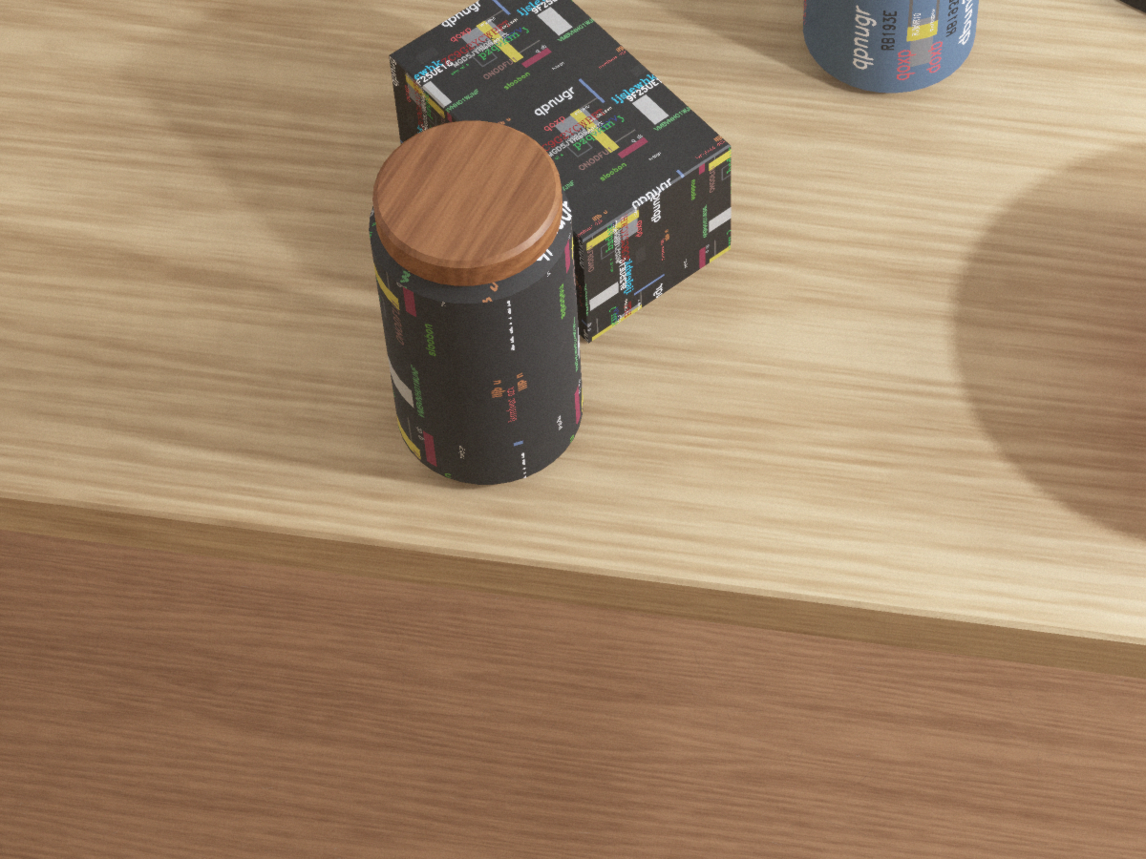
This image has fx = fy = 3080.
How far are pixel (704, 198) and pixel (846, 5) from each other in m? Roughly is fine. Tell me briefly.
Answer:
About 0.1 m apart.
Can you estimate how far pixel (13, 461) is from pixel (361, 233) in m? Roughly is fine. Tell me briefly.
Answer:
~0.2 m
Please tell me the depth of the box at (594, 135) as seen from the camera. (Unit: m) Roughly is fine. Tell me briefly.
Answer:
Around 1.3 m.
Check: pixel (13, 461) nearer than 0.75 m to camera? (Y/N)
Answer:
N
